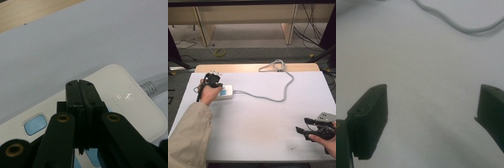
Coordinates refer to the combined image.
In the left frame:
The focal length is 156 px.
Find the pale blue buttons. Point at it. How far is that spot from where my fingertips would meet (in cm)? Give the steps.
Where the fingertips would meet: pixel (78, 92), depth ≈ 11.4 cm
Pale blue buttons: pixel (36, 124), depth ≈ 12.7 cm
Forward = object depth − fingertip depth = 12.7 − 11.4 = 1.3 cm
Right of the fingertips ≈ -3.4 cm
Down from the fingertips ≈ 2.7 cm
Distance = √(forward² + right² + down²) = √(1.3² + (-3.4)² + 2.7²) = 4.5 cm
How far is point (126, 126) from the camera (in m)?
0.065
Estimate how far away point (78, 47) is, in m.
0.194
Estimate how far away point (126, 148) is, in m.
0.053
